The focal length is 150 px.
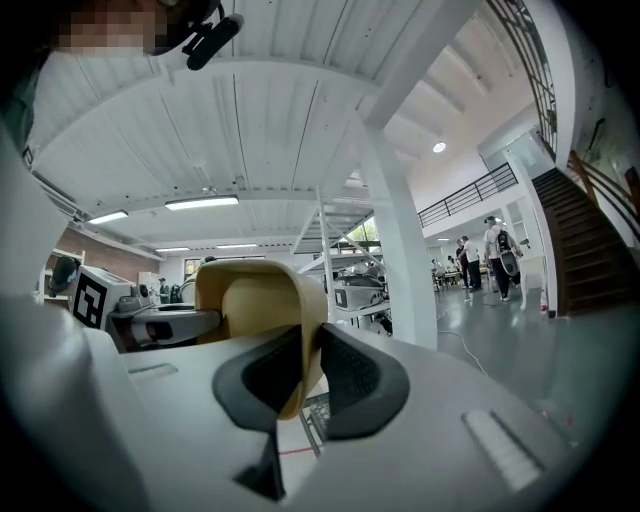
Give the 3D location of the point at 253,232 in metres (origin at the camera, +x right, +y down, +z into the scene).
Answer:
(-1.581, -0.487, 3.447)

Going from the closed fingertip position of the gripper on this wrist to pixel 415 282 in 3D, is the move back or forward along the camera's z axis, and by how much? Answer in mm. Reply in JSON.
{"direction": "forward", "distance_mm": 702}

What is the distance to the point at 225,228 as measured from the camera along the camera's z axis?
9.975 feet

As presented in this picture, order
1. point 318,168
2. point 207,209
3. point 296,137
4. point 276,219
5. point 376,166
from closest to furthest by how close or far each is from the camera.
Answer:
point 376,166 < point 296,137 < point 318,168 < point 207,209 < point 276,219

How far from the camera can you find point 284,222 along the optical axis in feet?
10.435

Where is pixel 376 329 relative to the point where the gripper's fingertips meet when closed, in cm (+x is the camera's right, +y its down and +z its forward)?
(63.6, 79.4, 139.8)

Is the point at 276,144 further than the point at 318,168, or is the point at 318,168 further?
the point at 318,168

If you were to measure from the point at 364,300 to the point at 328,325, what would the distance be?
1.023m

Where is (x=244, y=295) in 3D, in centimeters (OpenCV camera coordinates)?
(-7.9, 4.5, 14.8)

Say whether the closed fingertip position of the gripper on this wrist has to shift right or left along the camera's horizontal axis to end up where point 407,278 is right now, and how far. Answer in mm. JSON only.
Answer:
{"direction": "right", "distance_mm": 532}

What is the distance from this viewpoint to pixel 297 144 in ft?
4.577

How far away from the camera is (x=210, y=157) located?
131.7 cm

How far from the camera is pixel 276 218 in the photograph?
2.962m

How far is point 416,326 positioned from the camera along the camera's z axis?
29.82 inches

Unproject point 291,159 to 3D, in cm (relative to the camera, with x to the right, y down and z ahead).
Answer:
(-32.6, -109.3, 159.4)

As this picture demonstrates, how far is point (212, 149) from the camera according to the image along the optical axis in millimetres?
1225

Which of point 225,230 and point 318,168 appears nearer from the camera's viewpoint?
point 318,168

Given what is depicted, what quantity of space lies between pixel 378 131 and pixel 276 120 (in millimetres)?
905

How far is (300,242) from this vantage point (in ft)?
6.310

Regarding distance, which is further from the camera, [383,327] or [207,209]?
[207,209]

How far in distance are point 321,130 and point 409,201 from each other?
108.9 cm

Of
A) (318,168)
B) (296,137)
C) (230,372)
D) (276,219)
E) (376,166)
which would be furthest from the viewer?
(276,219)

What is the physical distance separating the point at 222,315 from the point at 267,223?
321.9cm

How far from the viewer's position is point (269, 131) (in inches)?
46.88

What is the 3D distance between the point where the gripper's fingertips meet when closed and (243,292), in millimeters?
85

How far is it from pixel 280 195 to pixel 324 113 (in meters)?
1.319

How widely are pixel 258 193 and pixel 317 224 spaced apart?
1272mm
